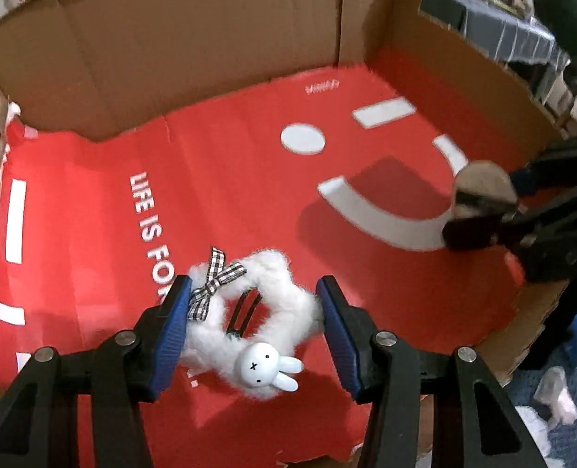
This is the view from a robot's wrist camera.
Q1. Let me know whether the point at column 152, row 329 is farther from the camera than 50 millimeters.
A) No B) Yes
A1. B

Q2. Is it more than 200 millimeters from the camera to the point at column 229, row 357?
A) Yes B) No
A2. B

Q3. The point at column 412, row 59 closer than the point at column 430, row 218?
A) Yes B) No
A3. B

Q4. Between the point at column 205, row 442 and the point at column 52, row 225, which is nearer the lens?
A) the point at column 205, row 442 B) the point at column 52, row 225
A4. A

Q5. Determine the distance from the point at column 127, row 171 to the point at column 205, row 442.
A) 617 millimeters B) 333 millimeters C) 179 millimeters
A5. C

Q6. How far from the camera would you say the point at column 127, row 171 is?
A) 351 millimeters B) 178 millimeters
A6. B

